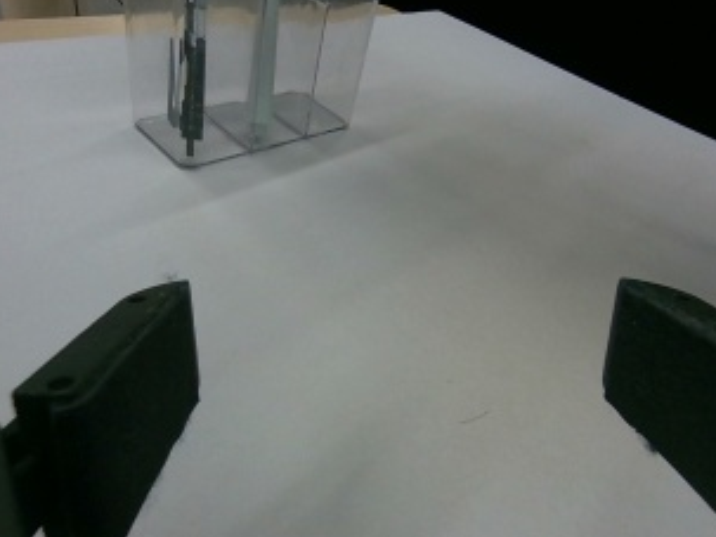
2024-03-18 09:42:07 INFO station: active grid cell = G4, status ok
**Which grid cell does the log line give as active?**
G4

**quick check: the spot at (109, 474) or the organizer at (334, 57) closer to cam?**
spot at (109, 474)

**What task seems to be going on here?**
Possibly picking or placing slim items; it's unclear

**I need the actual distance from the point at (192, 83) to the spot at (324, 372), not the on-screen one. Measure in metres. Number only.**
0.153

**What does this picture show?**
Two dark gripper fingers are spread apart over a white surface, with a clear divided container holding a few slim items near the top of the view.

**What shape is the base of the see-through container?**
Roughly rectangular, with rounded corners

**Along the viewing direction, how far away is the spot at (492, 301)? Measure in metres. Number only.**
0.247

